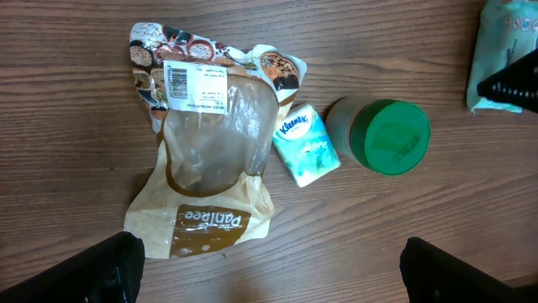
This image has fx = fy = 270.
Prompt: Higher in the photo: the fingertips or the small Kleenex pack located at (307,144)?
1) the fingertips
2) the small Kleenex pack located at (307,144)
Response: 2

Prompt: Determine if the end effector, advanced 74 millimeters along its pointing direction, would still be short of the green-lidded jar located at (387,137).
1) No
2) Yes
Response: 2

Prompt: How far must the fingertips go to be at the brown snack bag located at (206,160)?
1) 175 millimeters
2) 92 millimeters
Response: 1

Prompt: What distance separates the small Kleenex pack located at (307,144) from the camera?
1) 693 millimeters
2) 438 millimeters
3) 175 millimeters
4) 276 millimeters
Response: 4

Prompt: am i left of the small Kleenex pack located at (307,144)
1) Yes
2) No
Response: 1

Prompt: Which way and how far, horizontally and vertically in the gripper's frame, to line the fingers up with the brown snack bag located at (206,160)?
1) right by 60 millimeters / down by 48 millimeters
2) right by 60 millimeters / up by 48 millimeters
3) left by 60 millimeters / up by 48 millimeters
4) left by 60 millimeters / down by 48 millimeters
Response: 4

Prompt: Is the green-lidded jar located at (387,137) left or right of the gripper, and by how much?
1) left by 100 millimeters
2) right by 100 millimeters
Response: 2

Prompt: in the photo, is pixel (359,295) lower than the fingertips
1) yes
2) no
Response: 1

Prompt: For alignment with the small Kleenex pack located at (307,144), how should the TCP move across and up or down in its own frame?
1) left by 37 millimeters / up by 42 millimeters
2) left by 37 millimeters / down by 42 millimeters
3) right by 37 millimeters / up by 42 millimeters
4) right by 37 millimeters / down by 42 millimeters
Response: 4

